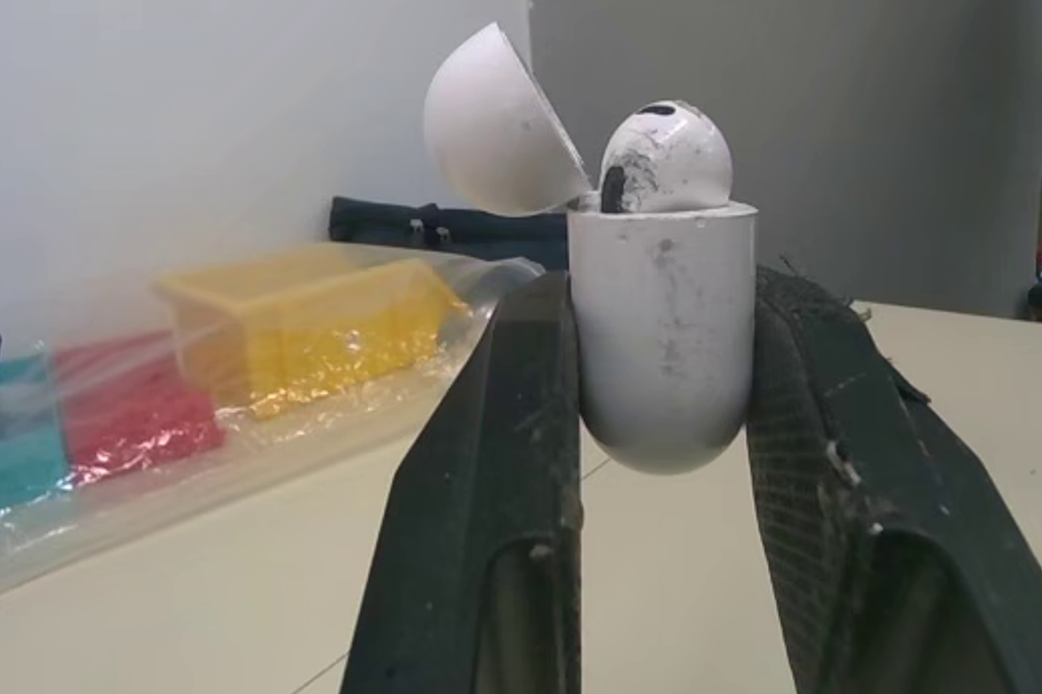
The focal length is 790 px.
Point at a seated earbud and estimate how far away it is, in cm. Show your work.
Pixel: (666, 155)
Edge pixels: (604, 156), (729, 156)
Size in pixels = 729 - 604 = 125 px
Physical size ≈ 1.3 cm
Depth = focal length · physical size / size in pixels = 790 · 1.3 / 125 = 8.2 cm
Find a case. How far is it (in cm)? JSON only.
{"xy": [658, 330], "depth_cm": 7.8}
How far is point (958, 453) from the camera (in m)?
0.064
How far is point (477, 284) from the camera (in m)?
0.559
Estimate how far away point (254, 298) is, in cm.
48.4
